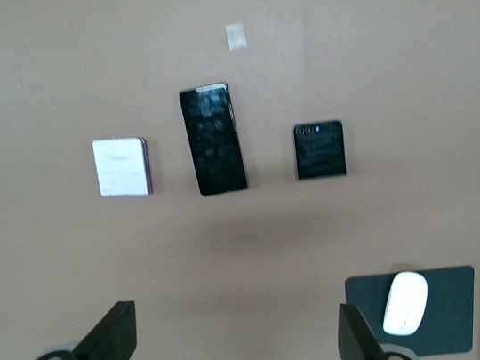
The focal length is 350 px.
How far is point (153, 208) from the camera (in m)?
0.533
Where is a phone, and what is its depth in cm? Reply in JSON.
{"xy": [206, 105], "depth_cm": 48.6}
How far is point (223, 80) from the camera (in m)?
0.487
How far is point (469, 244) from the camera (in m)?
0.535
